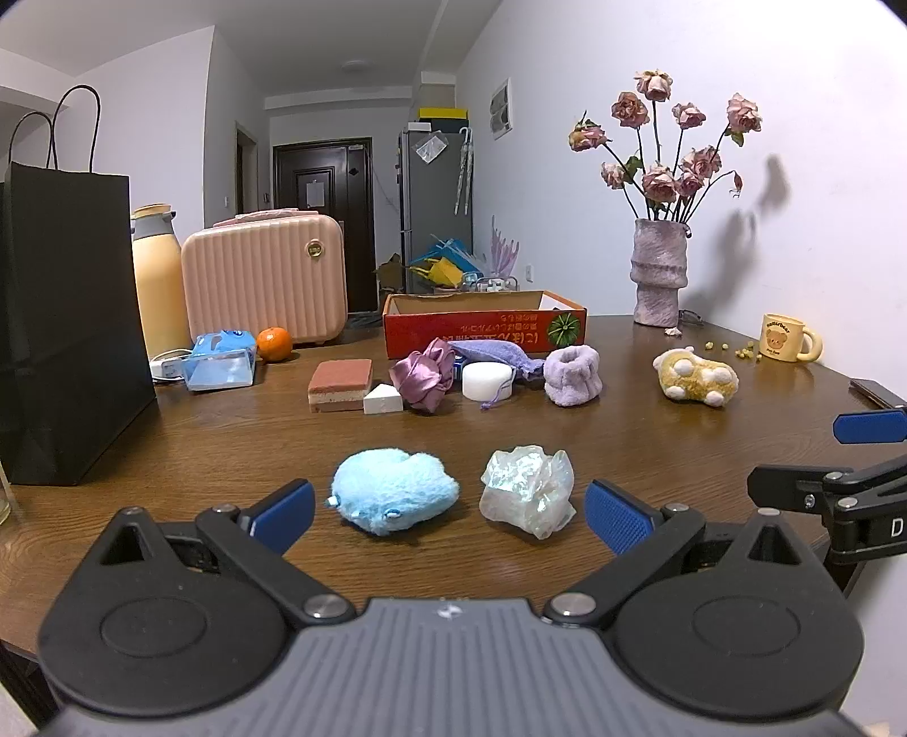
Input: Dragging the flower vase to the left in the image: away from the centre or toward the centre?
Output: Toward the centre
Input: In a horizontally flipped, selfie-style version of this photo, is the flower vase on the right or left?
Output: Left
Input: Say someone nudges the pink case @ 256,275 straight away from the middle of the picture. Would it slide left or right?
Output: Left
